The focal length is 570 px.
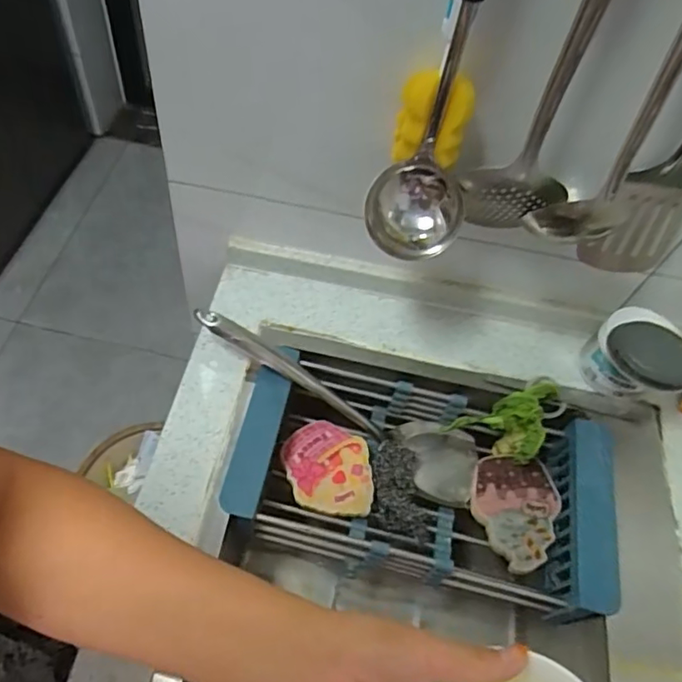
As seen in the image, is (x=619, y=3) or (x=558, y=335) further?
(x=558, y=335)

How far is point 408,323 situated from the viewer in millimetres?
682

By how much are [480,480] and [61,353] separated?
1.280 m

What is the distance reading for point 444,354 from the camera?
2.202ft

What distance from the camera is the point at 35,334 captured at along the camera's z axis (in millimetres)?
1519

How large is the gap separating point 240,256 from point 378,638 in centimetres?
48.1

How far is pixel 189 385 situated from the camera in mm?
599

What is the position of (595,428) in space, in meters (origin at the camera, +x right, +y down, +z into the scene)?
(0.271, 0.094, 0.634)

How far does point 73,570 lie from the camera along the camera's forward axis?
0.950 feet

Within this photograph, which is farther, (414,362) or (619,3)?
(414,362)

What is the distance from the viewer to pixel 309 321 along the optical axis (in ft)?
2.189

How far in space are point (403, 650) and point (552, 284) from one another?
48.4 cm

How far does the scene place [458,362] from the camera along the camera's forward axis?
2.170ft

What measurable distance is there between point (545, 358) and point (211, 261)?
412 mm

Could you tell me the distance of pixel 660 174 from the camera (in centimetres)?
51.8

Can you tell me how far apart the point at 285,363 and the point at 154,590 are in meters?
0.350

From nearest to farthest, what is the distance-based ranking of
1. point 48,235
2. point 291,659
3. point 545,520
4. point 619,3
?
point 291,659
point 619,3
point 545,520
point 48,235

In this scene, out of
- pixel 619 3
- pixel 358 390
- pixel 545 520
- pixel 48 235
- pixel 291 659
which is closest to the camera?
pixel 291 659

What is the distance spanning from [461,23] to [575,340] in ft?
1.346

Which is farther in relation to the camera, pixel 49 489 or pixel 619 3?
pixel 619 3

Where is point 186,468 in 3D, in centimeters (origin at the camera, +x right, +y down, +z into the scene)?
(-15.3, 12.6, 55.1)

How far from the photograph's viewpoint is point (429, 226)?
0.511 metres

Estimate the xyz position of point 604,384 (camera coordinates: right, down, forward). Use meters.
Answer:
(0.288, 0.048, 0.653)
